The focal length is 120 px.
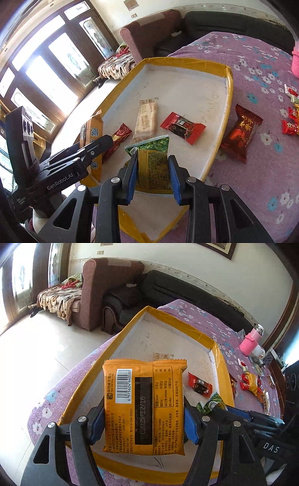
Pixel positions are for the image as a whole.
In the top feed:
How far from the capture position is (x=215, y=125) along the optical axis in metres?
0.162

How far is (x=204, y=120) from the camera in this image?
0.173 m

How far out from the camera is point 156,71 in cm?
28.6

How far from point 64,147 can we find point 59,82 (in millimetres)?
1494

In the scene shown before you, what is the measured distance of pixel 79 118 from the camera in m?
2.002

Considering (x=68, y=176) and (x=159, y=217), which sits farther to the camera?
(x=159, y=217)

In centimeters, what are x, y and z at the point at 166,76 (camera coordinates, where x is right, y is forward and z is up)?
(3.4, 26.2, 12.7)

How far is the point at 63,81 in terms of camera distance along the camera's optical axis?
6.350 ft

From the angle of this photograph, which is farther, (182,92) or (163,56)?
(163,56)

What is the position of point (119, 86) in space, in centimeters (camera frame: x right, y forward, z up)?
(-7.7, 25.1, 9.8)

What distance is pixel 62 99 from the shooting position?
209.2cm

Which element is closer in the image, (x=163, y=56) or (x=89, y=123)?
(x=89, y=123)

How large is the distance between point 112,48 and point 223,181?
342.9 centimetres

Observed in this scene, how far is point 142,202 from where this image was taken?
0.452 feet

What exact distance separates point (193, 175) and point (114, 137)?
151 millimetres

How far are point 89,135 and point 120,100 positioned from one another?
142 millimetres

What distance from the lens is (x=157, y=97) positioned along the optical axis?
23.6 cm
